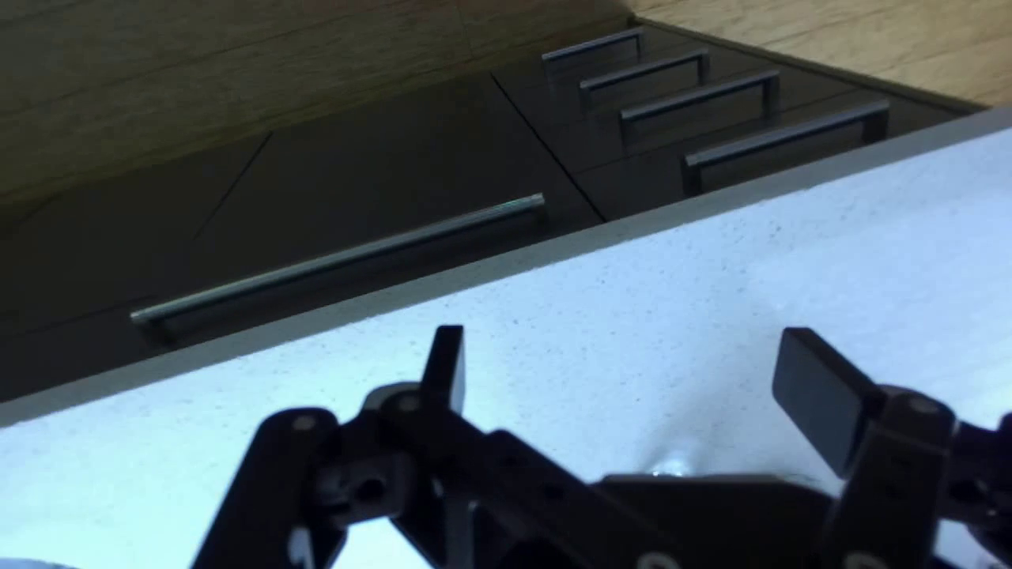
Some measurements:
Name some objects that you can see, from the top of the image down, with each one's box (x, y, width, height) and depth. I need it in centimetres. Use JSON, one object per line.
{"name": "dark drawer cabinet", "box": [141, 74, 458, 269], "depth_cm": 62.3}
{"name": "dark drawer cabinet", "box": [576, 90, 378, 130], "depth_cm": 49.2}
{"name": "dark drawer cabinet", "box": [0, 137, 263, 200], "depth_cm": 72.7}

